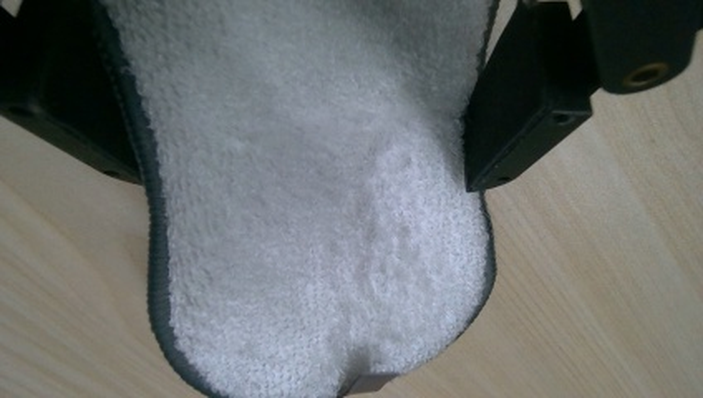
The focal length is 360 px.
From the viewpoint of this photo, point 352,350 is 10.0 cm away.
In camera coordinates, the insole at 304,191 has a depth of 8.7 cm.
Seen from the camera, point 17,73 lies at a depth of 5.7 cm.
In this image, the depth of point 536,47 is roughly 6.1 cm.
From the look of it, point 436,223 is 9.3 cm from the camera.
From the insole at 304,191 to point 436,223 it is 3.5 cm.
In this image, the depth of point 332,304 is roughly 9.6 cm.
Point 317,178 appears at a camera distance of 8.7 cm.
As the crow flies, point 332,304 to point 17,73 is 7.8 cm.
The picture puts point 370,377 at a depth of 10.2 cm.
